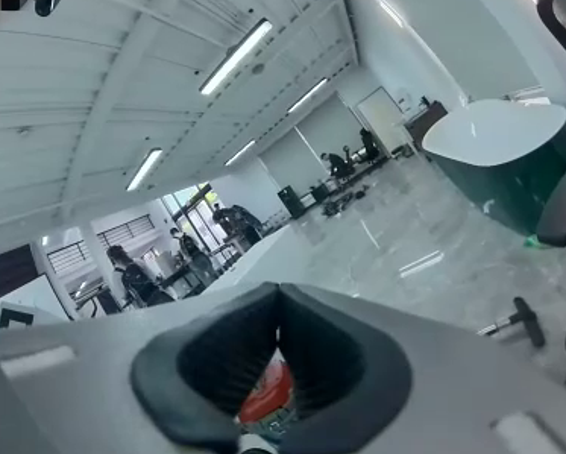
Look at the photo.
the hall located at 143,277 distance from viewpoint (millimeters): 2591
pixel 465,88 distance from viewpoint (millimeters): 1809
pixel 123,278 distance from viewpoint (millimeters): 2497
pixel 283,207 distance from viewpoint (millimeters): 5522
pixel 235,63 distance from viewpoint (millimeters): 2203
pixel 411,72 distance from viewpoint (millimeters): 2579
